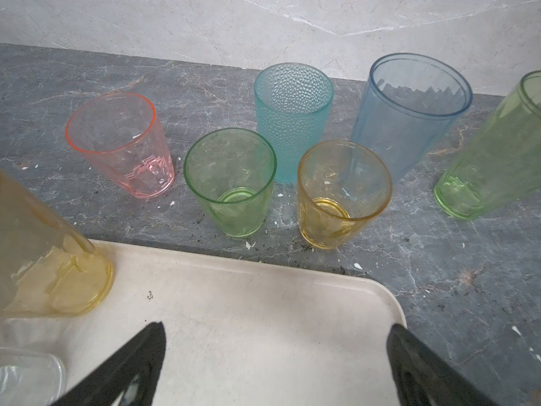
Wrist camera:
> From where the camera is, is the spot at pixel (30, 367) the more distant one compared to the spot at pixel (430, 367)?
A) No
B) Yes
B
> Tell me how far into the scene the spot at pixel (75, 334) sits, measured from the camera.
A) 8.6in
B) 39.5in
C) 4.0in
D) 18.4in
A
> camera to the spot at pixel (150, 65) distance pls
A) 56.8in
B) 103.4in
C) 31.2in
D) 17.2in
D
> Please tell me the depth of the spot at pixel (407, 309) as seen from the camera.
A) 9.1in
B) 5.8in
A
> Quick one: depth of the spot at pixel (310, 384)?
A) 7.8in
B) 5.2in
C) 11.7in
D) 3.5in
A
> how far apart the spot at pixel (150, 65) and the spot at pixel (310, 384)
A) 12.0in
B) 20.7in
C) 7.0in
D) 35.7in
B
